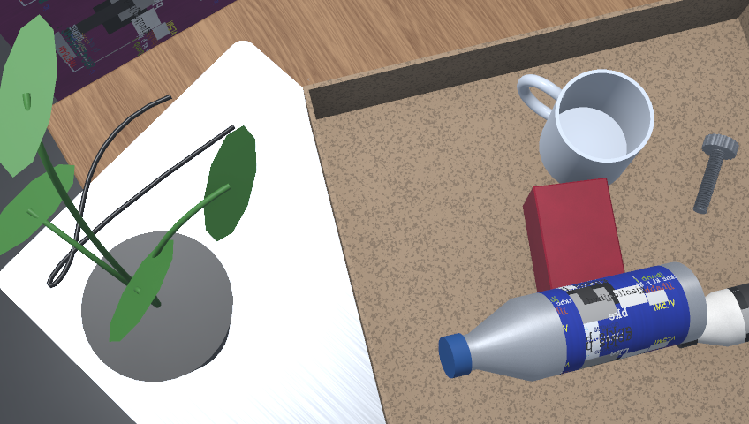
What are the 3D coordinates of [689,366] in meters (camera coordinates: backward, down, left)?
(-0.824, 0.126, -0.258)

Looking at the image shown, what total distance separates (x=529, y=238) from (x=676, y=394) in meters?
0.173

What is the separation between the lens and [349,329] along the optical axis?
83.6 centimetres

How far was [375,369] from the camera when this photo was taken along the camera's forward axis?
29.66 inches

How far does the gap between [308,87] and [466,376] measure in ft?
0.880

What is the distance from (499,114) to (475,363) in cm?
26.2

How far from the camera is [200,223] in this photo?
0.860m

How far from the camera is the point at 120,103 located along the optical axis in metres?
0.890

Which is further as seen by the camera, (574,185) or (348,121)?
(348,121)

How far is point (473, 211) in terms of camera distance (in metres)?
0.858

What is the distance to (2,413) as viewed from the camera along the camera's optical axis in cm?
148.2

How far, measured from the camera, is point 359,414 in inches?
32.23

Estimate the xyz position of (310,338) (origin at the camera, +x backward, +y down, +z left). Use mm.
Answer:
(-834, 105, 53)

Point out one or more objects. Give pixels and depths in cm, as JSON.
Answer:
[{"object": "block", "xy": [571, 233], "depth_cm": 78.9}, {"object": "mug", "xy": [590, 124], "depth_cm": 87.4}]

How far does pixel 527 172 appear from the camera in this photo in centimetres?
86.7

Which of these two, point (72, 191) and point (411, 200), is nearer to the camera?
point (411, 200)

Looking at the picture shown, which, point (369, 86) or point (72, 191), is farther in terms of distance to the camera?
point (72, 191)

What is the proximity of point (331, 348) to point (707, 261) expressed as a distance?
0.325 meters
